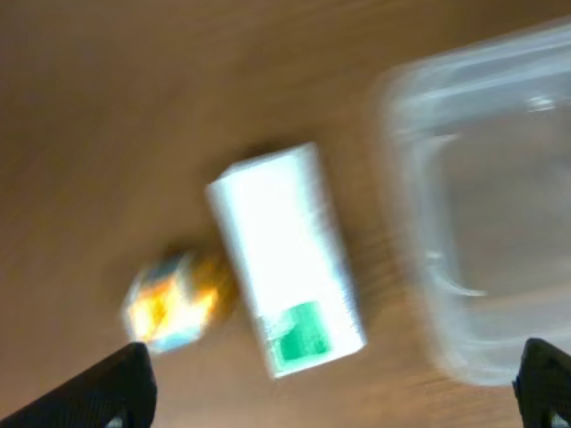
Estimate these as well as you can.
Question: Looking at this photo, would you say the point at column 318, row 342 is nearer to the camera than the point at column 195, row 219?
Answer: Yes.

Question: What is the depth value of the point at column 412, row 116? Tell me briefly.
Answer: Estimated at 10.6 inches.

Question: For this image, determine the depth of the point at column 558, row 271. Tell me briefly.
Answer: Maybe 9.6 inches.

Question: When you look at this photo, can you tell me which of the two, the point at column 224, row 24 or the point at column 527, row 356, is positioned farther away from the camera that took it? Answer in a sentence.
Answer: It would be the point at column 224, row 24.

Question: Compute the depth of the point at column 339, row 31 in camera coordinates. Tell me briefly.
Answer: Roughly 11.1 inches from the viewpoint.

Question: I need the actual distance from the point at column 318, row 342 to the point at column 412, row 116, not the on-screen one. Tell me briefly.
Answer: Around 5.9 inches, point to point.

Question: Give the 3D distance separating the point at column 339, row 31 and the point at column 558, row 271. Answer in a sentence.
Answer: It comes to 8.1 inches.

